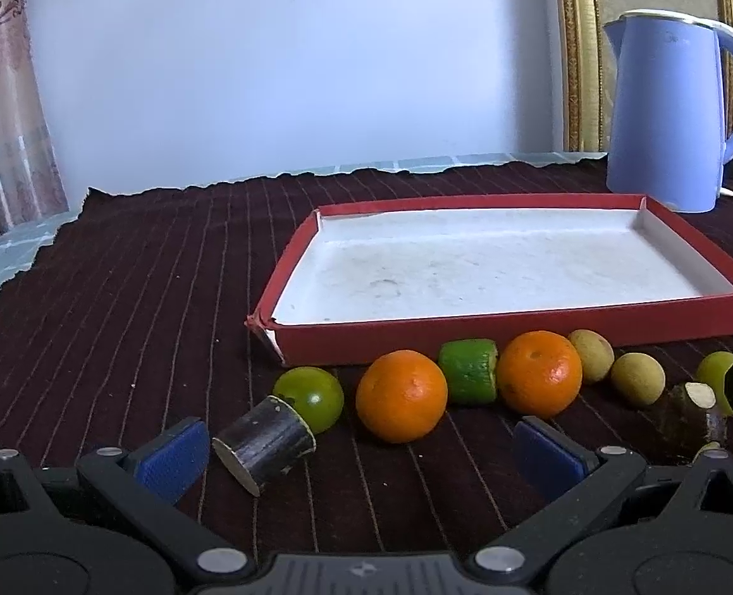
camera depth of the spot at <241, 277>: 39 cm
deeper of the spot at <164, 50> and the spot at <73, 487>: The spot at <164, 50>
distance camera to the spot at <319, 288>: 35 cm
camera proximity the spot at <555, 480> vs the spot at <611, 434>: The spot at <555, 480>
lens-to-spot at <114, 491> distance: 7 cm
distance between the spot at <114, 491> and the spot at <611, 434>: 21 cm
